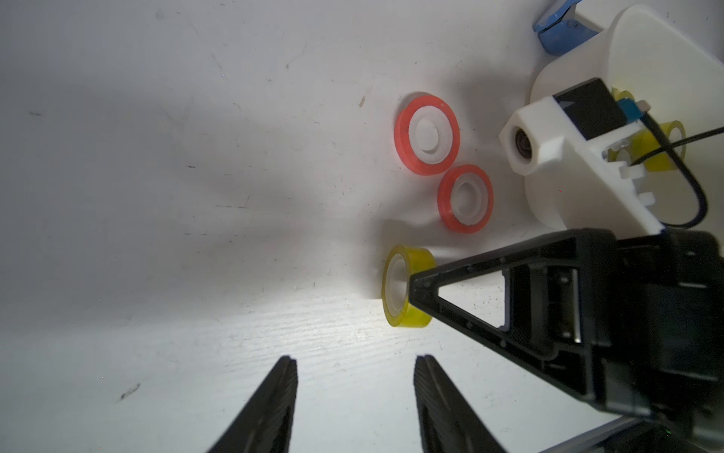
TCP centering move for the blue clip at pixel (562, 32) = right by 7.0 inches, up by 5.0 inches
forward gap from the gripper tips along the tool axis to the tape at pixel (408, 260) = 2.6 inches
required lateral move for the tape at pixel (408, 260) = right
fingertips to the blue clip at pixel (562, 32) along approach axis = 8.1 inches
